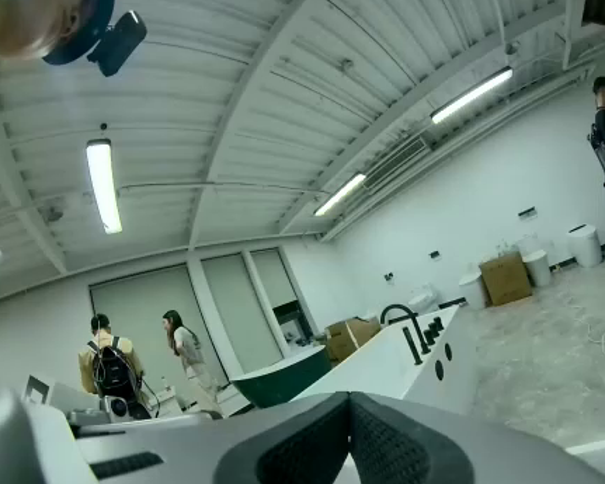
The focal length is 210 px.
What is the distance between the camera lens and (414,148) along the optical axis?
299.8cm

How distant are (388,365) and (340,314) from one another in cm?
303.3

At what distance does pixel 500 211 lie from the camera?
2553 millimetres

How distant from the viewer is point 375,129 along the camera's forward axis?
2561 mm

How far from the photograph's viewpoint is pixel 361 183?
3738 millimetres

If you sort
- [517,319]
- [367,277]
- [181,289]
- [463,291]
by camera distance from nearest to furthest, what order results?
1. [517,319]
2. [463,291]
3. [181,289]
4. [367,277]

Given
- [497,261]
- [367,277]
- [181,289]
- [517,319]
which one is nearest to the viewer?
[517,319]

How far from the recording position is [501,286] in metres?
1.988

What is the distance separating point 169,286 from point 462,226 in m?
4.967

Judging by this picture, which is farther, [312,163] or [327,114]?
[312,163]

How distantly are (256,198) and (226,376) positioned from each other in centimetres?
280.3

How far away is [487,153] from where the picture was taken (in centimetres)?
265.2

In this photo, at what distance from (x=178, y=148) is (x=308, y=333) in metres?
3.819

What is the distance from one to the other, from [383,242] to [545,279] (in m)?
3.051

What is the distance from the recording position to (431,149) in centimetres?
329.7

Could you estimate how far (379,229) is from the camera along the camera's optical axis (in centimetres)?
438.6

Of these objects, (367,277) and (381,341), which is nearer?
(381,341)

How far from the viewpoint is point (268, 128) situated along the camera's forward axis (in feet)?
7.432

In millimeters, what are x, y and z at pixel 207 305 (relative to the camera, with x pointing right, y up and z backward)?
(-1548, -947, -3249)

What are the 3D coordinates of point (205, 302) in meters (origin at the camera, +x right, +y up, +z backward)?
(-1.571, -0.903, -3.260)

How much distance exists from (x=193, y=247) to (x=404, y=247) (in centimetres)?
386.6

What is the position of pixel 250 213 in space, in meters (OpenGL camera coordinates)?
(-0.887, 0.485, -3.734)

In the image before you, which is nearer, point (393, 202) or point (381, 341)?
point (381, 341)
